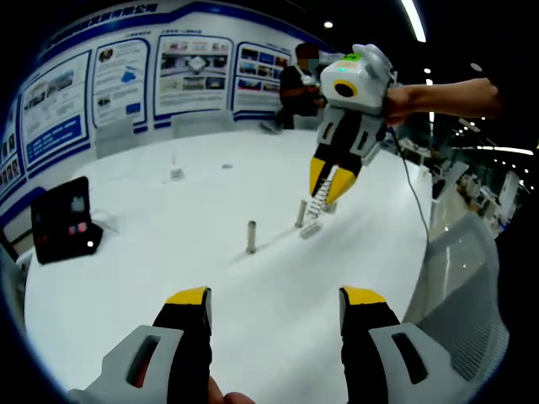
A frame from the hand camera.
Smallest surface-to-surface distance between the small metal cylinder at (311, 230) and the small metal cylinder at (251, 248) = 9.6 cm
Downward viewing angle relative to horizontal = 32 degrees
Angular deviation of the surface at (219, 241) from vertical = 90 degrees
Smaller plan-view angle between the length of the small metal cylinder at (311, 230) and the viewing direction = 45 degrees
